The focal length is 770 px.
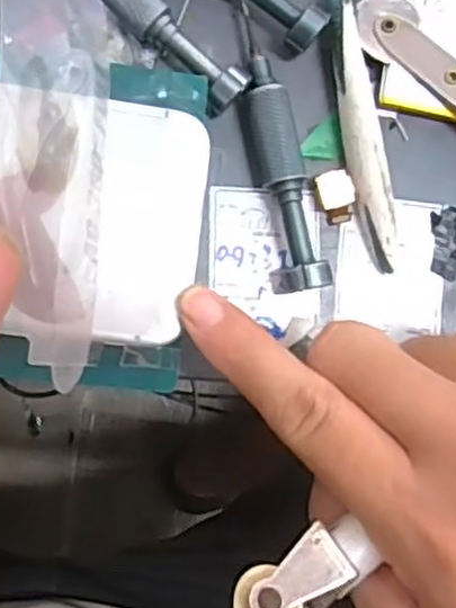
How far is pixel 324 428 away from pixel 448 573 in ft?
0.148

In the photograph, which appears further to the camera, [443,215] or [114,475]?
[114,475]

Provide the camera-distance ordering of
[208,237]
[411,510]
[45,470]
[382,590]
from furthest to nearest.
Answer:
[45,470] → [208,237] → [382,590] → [411,510]

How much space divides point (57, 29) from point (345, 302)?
155 millimetres

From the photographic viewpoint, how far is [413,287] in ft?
0.941

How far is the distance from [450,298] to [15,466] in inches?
30.69

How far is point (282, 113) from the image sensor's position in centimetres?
26.9

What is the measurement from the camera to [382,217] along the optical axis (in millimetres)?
275

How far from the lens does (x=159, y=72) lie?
27.2cm

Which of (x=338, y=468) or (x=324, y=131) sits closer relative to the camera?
(x=338, y=468)

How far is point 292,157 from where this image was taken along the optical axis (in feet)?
0.884

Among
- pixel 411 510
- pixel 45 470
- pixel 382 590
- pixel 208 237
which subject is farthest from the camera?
pixel 45 470

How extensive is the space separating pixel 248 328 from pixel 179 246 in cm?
3.7

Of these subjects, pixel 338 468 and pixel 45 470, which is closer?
pixel 338 468

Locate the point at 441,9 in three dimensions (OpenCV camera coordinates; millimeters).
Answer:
(82, -112, 287)

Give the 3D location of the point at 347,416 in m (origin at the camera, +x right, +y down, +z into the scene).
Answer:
(0.032, 0.030, 0.214)

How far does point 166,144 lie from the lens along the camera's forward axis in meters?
0.246

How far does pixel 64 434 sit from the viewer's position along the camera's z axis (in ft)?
3.183

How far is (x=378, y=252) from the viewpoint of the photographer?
0.279 meters

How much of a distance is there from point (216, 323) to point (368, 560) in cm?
7.7

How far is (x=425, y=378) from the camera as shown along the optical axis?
212 millimetres

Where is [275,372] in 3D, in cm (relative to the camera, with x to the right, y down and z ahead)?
(1.3, 1.9, 22.5)
